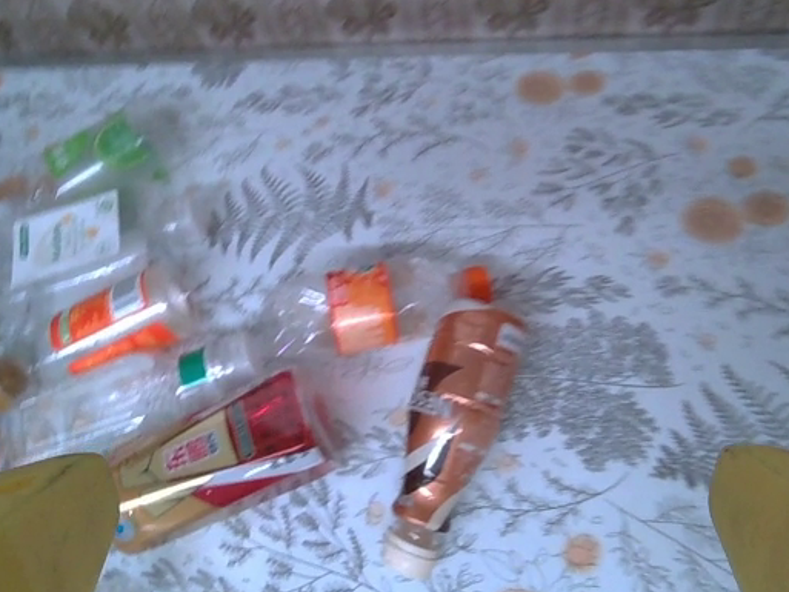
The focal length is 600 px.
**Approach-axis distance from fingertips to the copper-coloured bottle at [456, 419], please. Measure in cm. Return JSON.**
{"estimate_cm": 20.6}

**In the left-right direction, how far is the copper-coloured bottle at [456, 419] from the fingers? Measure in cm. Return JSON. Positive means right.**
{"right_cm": 3.0}

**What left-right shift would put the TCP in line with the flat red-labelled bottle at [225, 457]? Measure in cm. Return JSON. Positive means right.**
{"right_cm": -10.6}

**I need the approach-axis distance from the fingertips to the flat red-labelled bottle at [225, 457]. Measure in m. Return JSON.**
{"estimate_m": 0.198}

